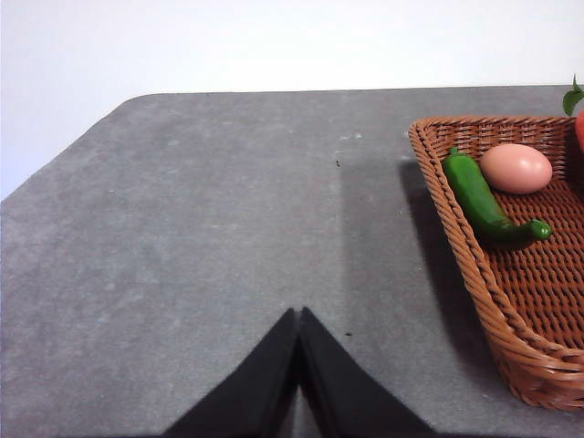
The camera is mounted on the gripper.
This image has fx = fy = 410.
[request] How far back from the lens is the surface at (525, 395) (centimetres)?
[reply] 21.4 centimetres.
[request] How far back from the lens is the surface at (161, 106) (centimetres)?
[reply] 68.1 centimetres.
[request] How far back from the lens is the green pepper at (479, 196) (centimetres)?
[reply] 33.1 centimetres.
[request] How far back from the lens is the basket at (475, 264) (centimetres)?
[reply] 22.3 centimetres.
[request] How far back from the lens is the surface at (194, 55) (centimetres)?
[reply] 68.6 centimetres.
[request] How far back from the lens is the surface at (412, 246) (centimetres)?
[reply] 34.1 centimetres.
